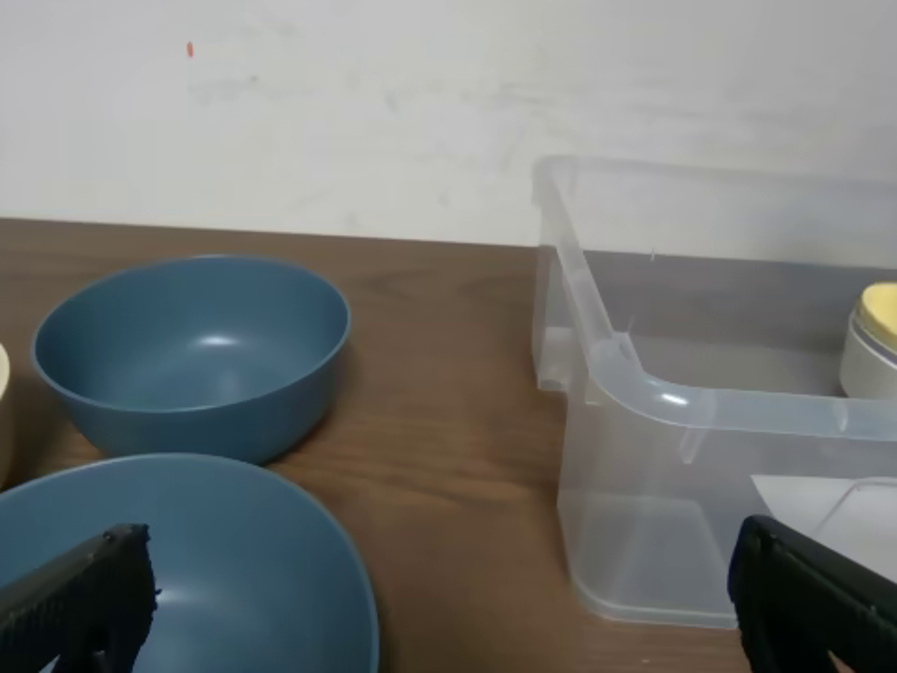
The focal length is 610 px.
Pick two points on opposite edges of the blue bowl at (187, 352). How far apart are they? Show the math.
Actual span ~ 15.4 cm
Edge pixels: (32, 348), (336, 364)
Span in pixels = sqrt((336 - 32)**2 + (364 - 348)**2) = 304 px
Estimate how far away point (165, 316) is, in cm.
39.5
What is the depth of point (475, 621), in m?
0.261
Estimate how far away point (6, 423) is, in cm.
28.6
